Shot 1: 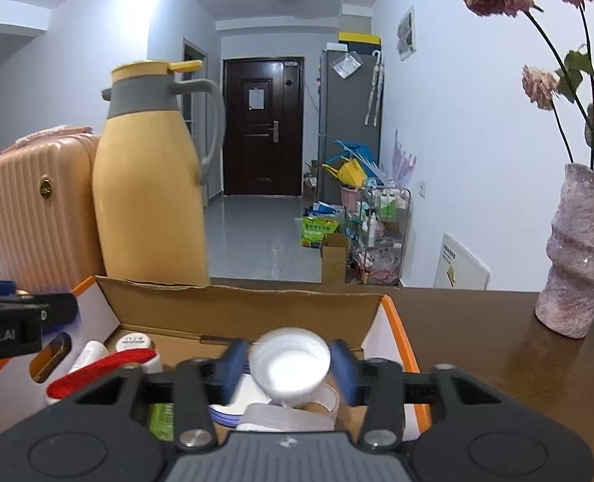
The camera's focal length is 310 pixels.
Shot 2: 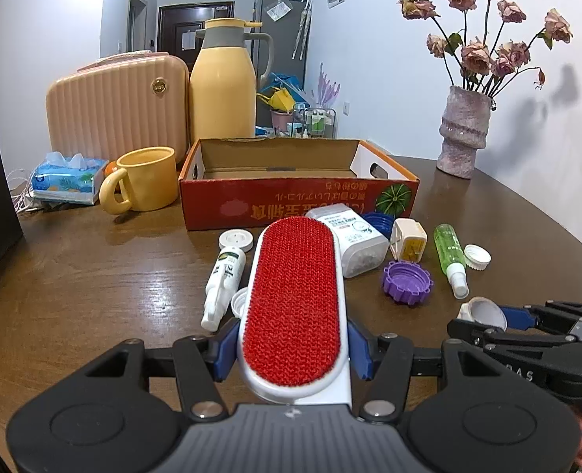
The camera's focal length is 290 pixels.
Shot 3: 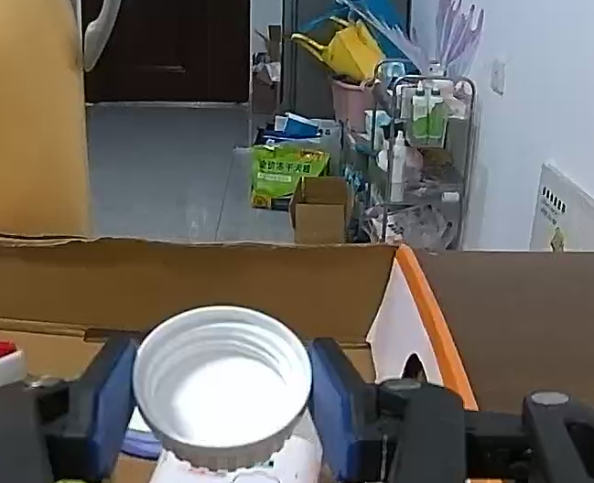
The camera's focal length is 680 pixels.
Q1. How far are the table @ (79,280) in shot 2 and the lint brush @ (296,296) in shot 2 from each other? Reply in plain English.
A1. As the crow flies, the table @ (79,280) in shot 2 to the lint brush @ (296,296) in shot 2 is 10.7 in.

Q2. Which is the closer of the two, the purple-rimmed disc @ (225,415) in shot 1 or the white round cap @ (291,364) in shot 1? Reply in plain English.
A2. Comparing the purple-rimmed disc @ (225,415) in shot 1 with the white round cap @ (291,364) in shot 1, the nearer to the camera is the white round cap.

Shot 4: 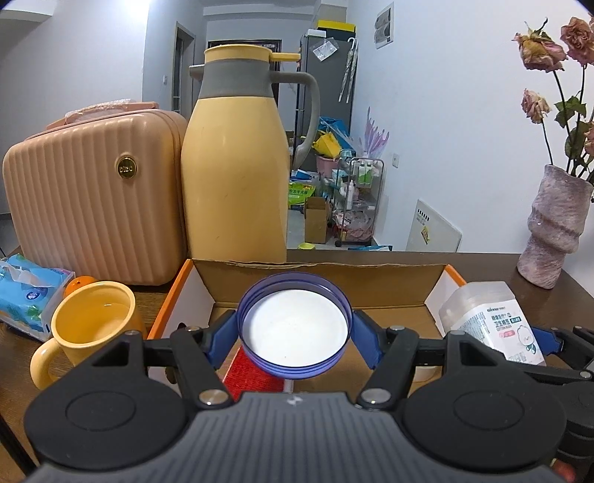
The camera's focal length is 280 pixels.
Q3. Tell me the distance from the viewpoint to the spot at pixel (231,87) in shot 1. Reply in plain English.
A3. The camera sees the spot at pixel (231,87) in shot 1 at a depth of 159.1 in.

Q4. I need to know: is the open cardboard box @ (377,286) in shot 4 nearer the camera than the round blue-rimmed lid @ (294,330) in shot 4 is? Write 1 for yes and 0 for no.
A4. 0

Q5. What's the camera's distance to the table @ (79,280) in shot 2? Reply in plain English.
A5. The depth at the table @ (79,280) in shot 2 is 10.6 in.

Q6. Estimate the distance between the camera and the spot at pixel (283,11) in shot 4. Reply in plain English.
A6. The distance between the lens and the spot at pixel (283,11) in shot 4 is 117.7 in.

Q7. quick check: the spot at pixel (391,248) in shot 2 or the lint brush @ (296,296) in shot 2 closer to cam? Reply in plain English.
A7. Weighing the spot at pixel (391,248) in shot 2 against the lint brush @ (296,296) in shot 2 for camera distance, the nearer is the lint brush @ (296,296) in shot 2.

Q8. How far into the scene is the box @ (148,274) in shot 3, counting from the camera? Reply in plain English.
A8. The depth of the box @ (148,274) in shot 3 is 15.6 in.

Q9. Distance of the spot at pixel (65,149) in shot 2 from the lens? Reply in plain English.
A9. Judging by eye, the spot at pixel (65,149) in shot 2 is 17.6 in from the camera.

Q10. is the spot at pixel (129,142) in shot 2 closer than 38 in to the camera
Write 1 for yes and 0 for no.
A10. 1

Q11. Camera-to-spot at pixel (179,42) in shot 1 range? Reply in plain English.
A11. The camera sees the spot at pixel (179,42) in shot 1 at a depth of 103.2 in.

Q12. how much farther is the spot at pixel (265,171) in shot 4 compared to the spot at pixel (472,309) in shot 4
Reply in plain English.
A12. Subtracting the depth of the spot at pixel (472,309) in shot 4 from that of the spot at pixel (265,171) in shot 4 gives 5.9 in.

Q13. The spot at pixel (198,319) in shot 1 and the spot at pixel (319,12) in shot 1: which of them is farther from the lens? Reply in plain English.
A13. Of the spot at pixel (198,319) in shot 1 and the spot at pixel (319,12) in shot 1, the more remote from the camera is the spot at pixel (319,12) in shot 1.

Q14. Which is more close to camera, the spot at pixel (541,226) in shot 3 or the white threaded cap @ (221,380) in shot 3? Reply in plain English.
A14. Of the spot at pixel (541,226) in shot 3 and the white threaded cap @ (221,380) in shot 3, nearest the camera position is the white threaded cap @ (221,380) in shot 3.

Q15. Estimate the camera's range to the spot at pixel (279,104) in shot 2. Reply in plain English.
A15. The spot at pixel (279,104) in shot 2 appears at a camera distance of 99.0 in.

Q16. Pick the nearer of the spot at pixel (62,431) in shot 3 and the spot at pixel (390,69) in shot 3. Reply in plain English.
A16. Comparing the spot at pixel (62,431) in shot 3 and the spot at pixel (390,69) in shot 3, the smaller distance from the camera belongs to the spot at pixel (62,431) in shot 3.

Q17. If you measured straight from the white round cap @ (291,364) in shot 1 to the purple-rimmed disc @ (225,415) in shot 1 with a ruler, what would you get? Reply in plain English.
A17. The real-world distance between the white round cap @ (291,364) in shot 1 and the purple-rimmed disc @ (225,415) in shot 1 is approximately 4.8 in.

